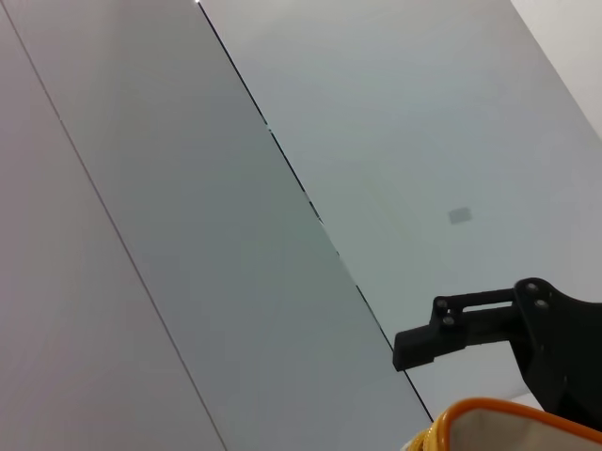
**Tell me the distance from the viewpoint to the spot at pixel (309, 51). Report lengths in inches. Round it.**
Approximately 35in

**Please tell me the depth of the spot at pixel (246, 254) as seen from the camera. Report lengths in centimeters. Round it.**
Approximately 75cm

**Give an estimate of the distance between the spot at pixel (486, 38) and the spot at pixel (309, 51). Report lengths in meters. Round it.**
Approximately 0.26m

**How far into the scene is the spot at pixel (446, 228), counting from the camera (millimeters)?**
Approximately 857mm

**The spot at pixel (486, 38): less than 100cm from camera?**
Yes

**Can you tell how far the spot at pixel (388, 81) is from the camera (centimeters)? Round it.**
Approximately 86cm

